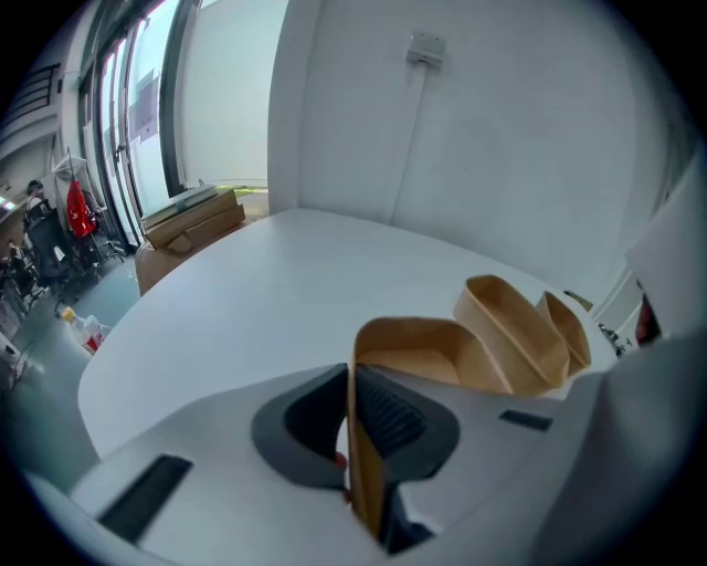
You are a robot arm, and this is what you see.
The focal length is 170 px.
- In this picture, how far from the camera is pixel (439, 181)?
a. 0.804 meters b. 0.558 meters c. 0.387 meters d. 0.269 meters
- c
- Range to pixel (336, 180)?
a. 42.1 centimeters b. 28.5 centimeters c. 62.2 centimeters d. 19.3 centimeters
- a
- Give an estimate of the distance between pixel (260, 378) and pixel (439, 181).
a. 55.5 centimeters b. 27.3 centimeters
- a
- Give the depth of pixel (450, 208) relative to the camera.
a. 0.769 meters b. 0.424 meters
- b
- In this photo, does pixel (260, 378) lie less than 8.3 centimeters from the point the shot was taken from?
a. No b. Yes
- a
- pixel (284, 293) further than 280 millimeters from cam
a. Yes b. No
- b
